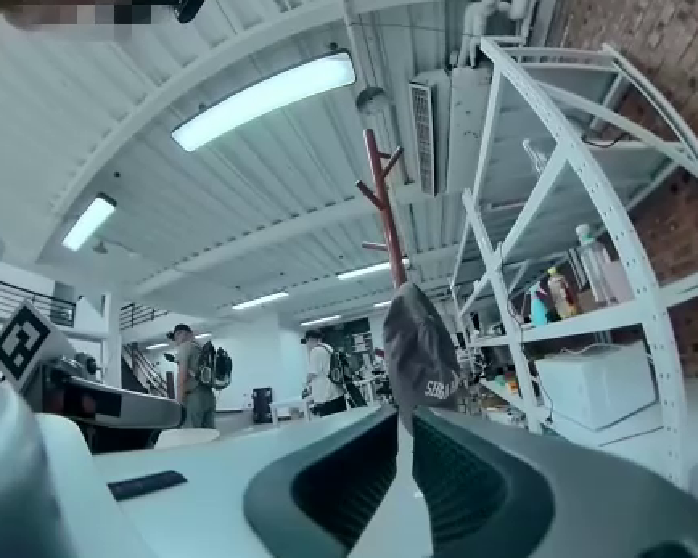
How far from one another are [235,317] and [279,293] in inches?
69.03

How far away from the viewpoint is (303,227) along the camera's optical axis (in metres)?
2.94

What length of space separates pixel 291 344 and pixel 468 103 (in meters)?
5.44

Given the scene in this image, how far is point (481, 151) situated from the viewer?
0.95 m

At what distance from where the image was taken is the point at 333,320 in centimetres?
532.4

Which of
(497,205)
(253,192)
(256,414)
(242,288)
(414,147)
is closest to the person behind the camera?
(497,205)

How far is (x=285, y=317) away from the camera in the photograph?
5721 mm

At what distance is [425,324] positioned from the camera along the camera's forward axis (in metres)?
0.38

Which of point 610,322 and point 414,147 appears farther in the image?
point 414,147

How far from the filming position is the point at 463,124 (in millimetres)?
1500

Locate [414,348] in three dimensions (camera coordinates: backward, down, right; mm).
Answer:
(-384, 116, 106)

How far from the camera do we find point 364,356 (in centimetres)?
500.1

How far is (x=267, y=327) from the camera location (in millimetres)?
5751

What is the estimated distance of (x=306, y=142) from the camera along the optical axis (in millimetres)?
1996

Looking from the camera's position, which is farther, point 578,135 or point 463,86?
point 463,86

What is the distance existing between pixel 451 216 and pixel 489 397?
251.0cm

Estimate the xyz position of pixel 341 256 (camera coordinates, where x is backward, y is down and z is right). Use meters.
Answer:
(-4.100, -0.378, -0.126)

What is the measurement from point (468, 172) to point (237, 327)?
234.86 inches

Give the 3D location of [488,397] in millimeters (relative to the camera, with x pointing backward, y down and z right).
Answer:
(-2267, 1372, 1536)

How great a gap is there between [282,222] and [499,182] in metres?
2.53

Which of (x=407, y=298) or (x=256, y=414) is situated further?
(x=256, y=414)

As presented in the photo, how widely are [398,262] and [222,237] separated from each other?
3238mm

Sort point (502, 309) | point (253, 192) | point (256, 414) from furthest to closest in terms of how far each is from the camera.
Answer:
point (256, 414) > point (253, 192) > point (502, 309)
